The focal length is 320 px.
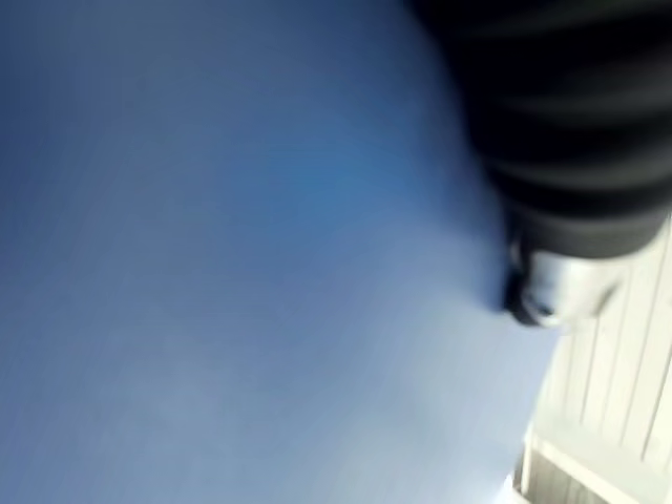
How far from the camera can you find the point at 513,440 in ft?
0.453

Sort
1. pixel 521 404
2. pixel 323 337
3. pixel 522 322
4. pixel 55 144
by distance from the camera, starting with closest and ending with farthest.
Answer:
pixel 55 144 < pixel 323 337 < pixel 522 322 < pixel 521 404

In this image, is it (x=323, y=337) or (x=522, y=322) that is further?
(x=522, y=322)

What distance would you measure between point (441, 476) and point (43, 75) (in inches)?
5.97

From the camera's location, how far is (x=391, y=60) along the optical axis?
0.047 metres

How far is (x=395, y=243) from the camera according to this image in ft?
0.203

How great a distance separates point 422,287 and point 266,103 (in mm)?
51

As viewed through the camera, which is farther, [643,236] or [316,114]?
[643,236]

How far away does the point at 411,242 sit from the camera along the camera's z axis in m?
0.062

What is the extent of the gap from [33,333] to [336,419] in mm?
57

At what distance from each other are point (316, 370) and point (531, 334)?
7.2 cm

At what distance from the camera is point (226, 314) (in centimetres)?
4.6

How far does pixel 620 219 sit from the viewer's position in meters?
0.063

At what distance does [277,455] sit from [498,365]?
6.8 centimetres

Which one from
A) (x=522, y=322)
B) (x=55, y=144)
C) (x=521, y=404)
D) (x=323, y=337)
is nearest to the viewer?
(x=55, y=144)

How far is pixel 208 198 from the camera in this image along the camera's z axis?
4.3 centimetres

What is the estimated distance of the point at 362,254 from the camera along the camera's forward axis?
55mm

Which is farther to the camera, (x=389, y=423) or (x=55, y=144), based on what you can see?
(x=389, y=423)

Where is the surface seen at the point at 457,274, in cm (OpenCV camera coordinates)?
(2.7, 0.3, 7.6)

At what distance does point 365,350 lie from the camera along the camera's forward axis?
0.223ft

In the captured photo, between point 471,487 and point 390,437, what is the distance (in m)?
0.133

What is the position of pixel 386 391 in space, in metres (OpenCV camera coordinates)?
(0.011, 0.032, 0.079)

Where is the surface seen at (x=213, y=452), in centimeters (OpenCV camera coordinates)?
(-2.3, 3.4, 5.6)
